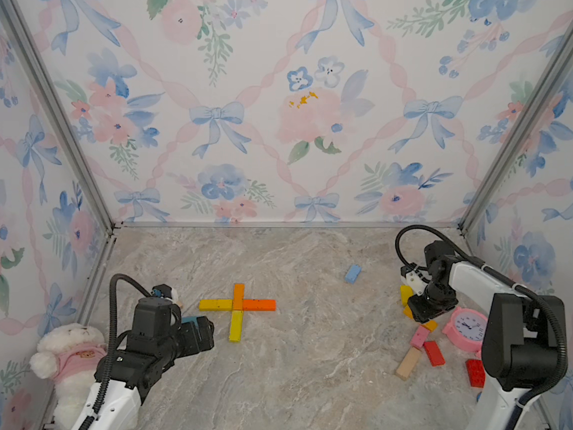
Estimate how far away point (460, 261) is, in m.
0.74
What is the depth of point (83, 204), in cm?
111.4
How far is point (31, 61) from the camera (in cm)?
82.9
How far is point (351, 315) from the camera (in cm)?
101.9
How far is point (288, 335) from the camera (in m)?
0.98
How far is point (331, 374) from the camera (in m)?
0.92
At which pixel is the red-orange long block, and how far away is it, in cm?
(248, 304), 102.3 cm
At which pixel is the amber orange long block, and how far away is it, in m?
(240, 295), 1.052 m
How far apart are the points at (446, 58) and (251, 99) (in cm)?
46.8
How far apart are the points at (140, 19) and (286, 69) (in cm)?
33.6
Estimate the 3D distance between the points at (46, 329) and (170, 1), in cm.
80.3
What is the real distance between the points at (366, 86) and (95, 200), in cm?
84.0
